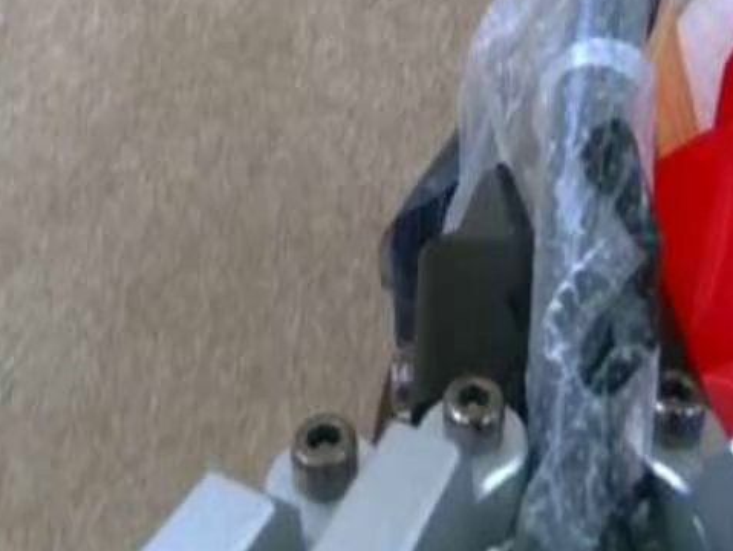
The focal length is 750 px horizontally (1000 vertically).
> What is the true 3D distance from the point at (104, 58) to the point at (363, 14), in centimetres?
around 16 centimeters
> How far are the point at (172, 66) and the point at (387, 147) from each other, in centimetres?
around 14 centimeters
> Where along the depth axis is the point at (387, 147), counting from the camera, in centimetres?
around 46 centimeters
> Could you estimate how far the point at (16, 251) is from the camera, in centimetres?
around 43 centimeters
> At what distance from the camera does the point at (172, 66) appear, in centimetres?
around 46 centimeters
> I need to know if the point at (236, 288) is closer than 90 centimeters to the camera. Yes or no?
yes
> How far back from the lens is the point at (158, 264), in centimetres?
around 43 centimeters
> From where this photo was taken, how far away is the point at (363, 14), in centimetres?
around 48 centimeters
